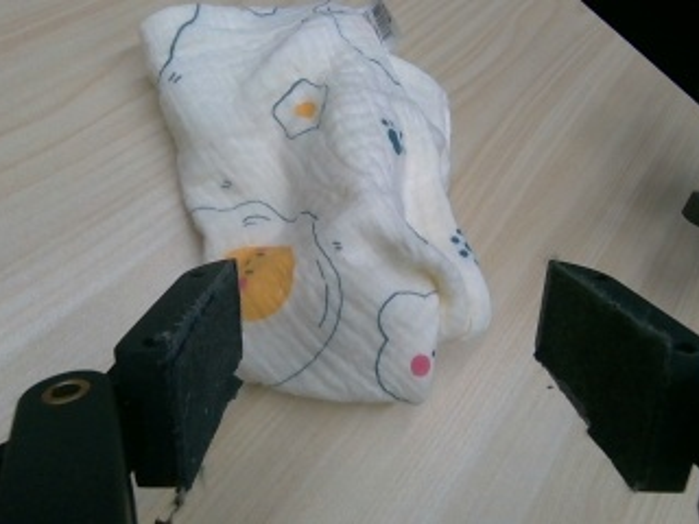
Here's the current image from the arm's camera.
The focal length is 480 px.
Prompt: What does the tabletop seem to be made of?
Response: The tabletop seems to be made of light wood or a wood-look laminate.

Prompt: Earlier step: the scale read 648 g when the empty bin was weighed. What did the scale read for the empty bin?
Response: 648 g

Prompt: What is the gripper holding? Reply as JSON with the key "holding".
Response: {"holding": null}

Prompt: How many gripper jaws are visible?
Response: Two jaws

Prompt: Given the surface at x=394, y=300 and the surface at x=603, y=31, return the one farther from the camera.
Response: surface at x=603, y=31

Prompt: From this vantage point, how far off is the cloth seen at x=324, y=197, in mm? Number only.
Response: 175

